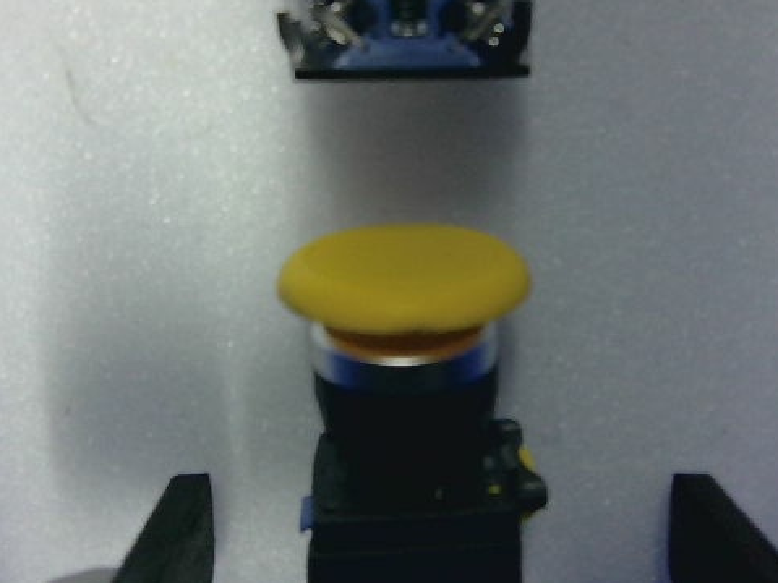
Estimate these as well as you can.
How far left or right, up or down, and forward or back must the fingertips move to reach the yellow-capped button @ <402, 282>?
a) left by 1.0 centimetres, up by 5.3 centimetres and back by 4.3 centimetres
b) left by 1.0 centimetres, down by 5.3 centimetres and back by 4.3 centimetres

a) left by 1.0 centimetres, up by 5.3 centimetres and back by 4.3 centimetres

